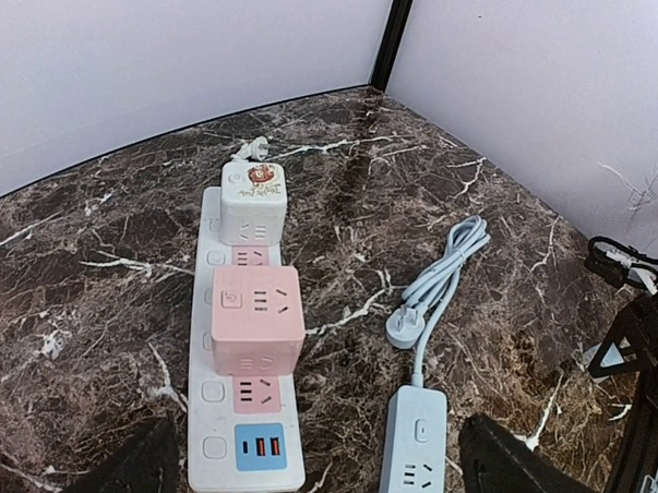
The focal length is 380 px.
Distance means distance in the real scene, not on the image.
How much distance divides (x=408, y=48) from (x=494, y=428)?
0.829 meters

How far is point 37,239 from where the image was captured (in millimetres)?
325

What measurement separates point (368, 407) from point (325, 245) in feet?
0.593

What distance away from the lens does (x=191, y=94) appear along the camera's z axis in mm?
513

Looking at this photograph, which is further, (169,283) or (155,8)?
(155,8)

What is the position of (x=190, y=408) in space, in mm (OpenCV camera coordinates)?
(-96, 114, 233)

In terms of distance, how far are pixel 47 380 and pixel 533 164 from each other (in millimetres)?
804

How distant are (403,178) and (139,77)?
0.401 m

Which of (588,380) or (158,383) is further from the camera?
(588,380)

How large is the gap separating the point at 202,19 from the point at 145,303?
15.45 inches

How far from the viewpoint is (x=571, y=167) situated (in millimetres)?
591

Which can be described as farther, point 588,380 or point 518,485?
point 588,380

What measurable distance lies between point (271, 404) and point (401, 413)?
0.100 m

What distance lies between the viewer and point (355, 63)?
0.732 m

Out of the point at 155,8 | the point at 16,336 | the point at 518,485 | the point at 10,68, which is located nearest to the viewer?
the point at 518,485

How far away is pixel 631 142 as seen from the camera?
0.485 m

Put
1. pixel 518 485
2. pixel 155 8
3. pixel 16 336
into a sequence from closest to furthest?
1. pixel 518 485
2. pixel 16 336
3. pixel 155 8

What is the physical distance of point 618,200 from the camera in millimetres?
541

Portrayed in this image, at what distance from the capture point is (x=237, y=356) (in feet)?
0.761

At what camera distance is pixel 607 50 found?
0.449 meters

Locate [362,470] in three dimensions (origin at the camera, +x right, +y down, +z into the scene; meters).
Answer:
(0.028, 0.174, 0.255)

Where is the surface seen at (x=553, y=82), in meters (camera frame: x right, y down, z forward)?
(0.408, -0.293, 0.548)

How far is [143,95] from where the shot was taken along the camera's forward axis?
0.452 metres
